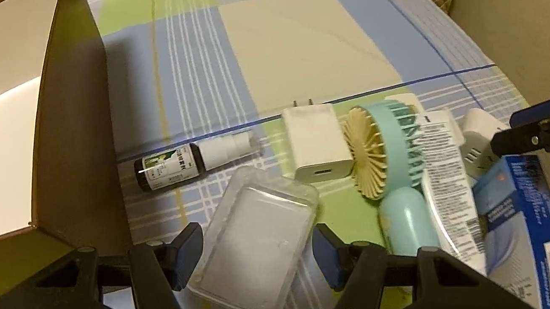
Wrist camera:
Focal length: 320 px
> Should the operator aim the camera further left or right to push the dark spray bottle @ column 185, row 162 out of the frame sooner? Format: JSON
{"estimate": "right"}
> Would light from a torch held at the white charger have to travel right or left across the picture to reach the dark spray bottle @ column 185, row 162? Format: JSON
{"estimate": "left"}
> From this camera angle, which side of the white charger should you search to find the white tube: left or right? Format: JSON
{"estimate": "right"}
